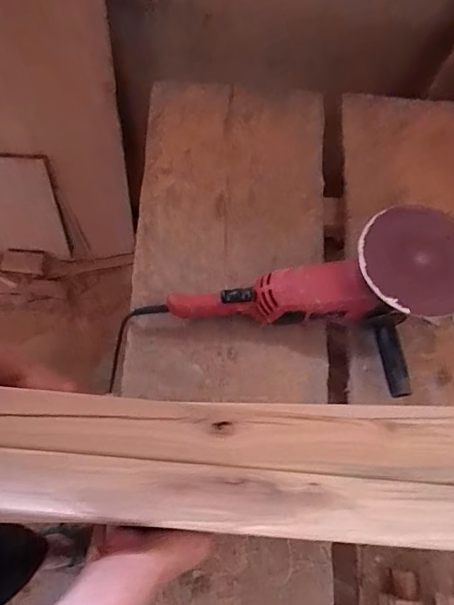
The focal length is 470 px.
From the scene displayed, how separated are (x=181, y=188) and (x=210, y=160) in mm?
93

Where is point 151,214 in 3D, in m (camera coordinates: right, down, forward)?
(-0.135, -0.150, 0.843)

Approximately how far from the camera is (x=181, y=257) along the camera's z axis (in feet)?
2.649

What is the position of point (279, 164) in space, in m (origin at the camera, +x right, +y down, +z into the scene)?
(0.096, -0.255, 0.920)

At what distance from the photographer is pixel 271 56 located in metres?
1.482

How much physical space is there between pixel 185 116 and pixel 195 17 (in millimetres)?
523

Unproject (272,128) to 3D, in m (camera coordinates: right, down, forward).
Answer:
(0.085, -0.329, 0.948)

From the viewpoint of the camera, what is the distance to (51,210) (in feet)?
4.824

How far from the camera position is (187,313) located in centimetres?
72.6

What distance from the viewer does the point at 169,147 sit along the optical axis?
93.4 cm

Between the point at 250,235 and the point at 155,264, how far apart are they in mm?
175

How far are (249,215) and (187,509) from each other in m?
0.570

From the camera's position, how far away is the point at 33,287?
153.5 centimetres

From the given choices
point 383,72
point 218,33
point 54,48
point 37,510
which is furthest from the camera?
point 383,72

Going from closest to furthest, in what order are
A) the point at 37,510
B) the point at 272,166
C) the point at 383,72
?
the point at 37,510 → the point at 272,166 → the point at 383,72

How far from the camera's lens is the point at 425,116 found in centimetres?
97.5

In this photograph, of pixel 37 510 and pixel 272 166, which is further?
pixel 272 166

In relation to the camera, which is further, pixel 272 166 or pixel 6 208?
pixel 6 208

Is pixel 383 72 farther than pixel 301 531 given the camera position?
Yes

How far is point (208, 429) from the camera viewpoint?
0.455 metres

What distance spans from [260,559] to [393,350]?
0.351 m

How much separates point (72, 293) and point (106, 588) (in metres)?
1.254

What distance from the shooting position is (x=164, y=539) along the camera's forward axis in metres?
0.436
